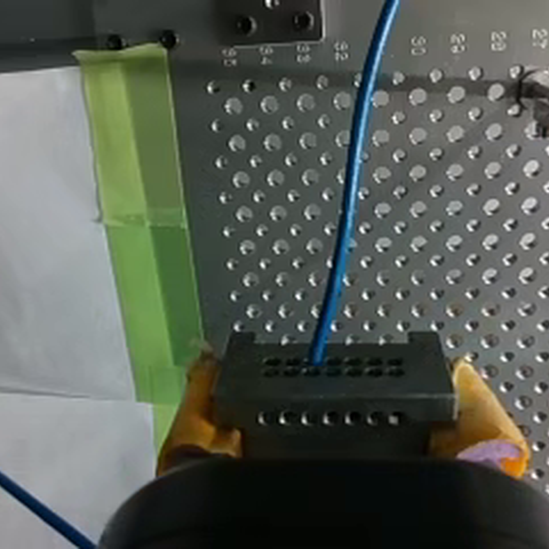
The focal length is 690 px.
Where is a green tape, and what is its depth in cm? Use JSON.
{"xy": [126, 88], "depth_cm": 38.0}
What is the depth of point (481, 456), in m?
0.11
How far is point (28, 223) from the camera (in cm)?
41.5
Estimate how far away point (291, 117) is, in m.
0.38
